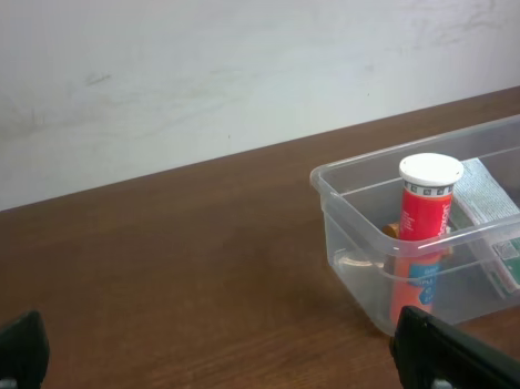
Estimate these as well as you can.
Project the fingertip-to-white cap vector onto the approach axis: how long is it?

12.9 cm

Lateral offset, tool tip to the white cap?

12.3 cm right

